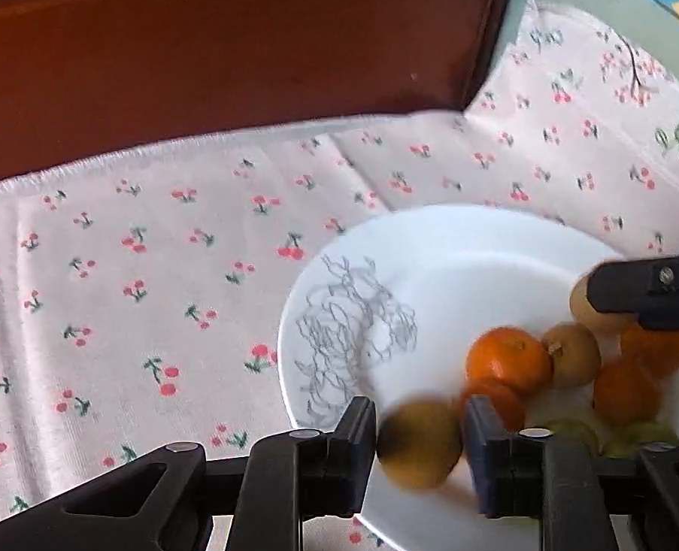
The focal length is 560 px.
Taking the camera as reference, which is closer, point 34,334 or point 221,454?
point 221,454

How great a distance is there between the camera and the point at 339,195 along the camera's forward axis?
30.7 centimetres

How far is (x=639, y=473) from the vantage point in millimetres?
84

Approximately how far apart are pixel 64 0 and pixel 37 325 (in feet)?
0.491

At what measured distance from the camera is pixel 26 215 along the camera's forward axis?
262 millimetres

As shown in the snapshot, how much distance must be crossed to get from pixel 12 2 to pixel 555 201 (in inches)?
12.84

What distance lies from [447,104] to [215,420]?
0.943 ft

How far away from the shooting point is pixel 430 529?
6.42 inches

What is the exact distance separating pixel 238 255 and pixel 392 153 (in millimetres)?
130

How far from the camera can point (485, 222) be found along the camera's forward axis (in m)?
0.285

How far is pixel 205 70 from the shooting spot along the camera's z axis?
290 mm

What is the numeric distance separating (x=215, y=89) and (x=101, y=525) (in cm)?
27.4

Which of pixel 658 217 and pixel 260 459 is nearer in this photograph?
pixel 260 459

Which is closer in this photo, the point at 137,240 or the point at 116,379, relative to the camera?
the point at 116,379

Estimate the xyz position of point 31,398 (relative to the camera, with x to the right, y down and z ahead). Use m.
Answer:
(-0.122, 0.047, 0.193)

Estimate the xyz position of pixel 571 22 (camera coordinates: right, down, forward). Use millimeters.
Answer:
(141, -161, 306)

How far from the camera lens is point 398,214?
27.7 cm

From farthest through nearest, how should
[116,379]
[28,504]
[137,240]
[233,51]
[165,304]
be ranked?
[233,51] → [137,240] → [165,304] → [116,379] → [28,504]

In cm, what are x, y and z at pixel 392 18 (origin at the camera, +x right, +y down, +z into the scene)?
(2.9, -15.8, 31.9)

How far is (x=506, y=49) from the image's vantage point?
35.2 cm

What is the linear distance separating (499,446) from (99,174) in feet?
0.866

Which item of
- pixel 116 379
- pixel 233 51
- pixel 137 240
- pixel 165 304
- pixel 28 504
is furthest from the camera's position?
pixel 233 51

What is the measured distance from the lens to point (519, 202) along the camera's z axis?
32.7cm
